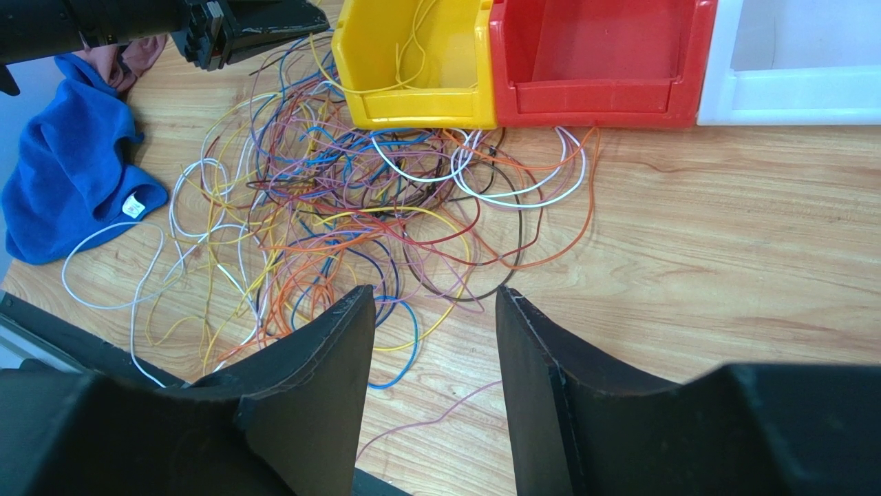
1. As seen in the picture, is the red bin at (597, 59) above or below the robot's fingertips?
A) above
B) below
A
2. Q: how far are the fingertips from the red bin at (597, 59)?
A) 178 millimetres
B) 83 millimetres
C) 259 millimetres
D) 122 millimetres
C
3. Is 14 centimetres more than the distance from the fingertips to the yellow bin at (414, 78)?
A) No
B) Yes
A
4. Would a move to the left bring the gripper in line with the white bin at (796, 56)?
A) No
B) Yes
A
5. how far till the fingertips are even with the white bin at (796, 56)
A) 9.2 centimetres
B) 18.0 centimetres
B
